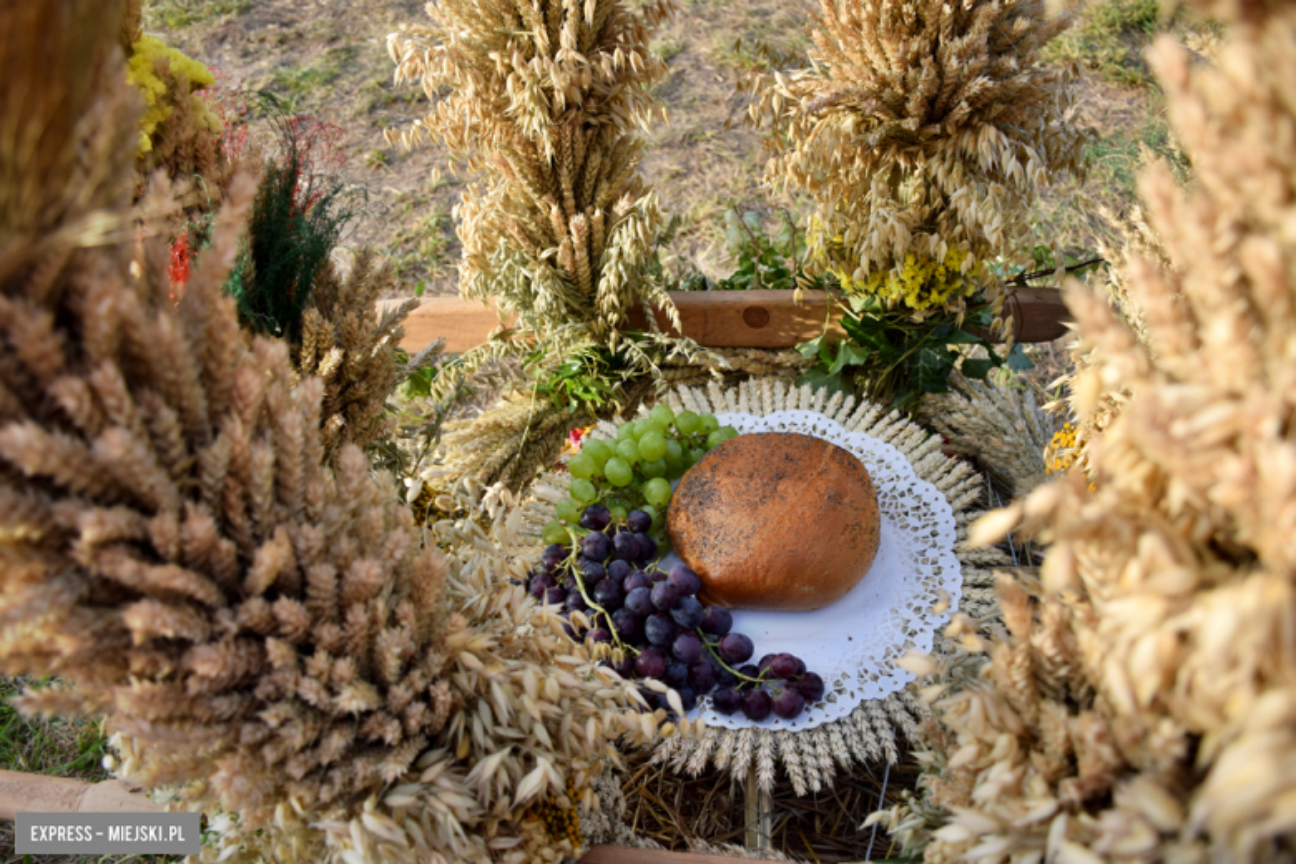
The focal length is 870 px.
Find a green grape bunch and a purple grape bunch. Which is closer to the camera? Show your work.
Green grape bunch: pixel (637, 467), depth ≈ 72.8 cm
Purple grape bunch: pixel (663, 622), depth ≈ 59.9 cm
Comparison: 59.9 < 72.8
Closer to the camera: purple grape bunch
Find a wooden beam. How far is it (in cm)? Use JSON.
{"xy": [716, 318], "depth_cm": 87.7}
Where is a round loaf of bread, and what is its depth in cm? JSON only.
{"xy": [776, 522], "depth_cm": 63.5}
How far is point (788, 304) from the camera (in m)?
0.861
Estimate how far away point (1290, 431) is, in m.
0.288
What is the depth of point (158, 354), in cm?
33.6
